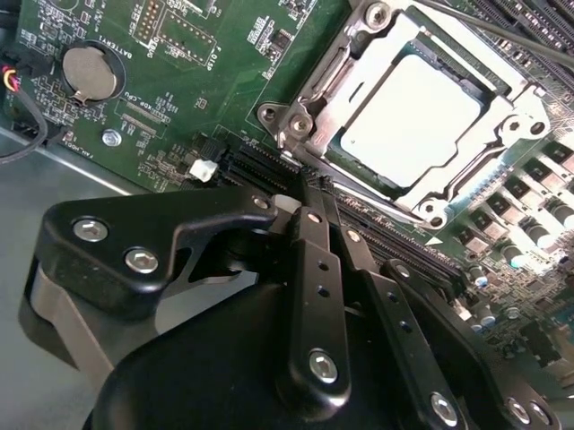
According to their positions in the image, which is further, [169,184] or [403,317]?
[169,184]

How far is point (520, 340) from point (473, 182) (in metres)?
0.121

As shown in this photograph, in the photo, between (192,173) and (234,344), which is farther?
(192,173)

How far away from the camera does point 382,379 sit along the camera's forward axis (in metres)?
0.074

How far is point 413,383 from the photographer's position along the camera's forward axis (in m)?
0.067

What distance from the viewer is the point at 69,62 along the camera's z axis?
13.2cm

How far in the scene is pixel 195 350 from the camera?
0.062 m

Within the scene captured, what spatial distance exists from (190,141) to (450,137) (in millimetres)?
107

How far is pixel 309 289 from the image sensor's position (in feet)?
0.265

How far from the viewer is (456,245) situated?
17.8 centimetres

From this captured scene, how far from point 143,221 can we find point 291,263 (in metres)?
0.038

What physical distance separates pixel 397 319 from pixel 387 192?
84 millimetres

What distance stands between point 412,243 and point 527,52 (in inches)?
3.63

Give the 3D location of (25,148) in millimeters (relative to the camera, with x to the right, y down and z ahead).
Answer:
(-98, -25, 133)

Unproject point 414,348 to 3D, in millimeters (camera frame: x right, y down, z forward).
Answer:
(28, 29, 77)

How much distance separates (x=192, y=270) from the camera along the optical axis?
9.7 cm

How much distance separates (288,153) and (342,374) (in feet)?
0.337

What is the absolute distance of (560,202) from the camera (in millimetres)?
162

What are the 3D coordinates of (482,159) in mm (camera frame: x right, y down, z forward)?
(83, -23, 149)

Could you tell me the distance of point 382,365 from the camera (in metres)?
0.076

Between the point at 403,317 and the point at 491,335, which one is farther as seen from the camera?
the point at 491,335

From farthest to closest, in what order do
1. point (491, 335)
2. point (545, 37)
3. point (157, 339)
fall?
point (491, 335)
point (545, 37)
point (157, 339)

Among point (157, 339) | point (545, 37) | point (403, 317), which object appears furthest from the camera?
point (545, 37)
